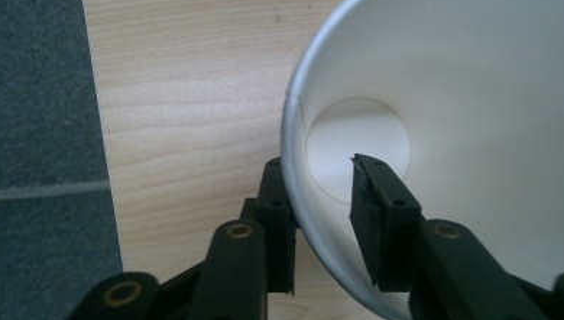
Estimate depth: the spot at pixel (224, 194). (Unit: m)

Approximately 0.179 meters

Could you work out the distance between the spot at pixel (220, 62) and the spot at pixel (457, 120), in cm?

Approximately 12.9 centimeters

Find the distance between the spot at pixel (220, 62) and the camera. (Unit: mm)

Approximately 178 millimeters

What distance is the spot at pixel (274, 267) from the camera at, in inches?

Approximately 3.1 inches

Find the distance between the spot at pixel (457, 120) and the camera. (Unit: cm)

Approximately 15.3 centimeters

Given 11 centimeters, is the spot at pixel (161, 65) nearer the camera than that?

No

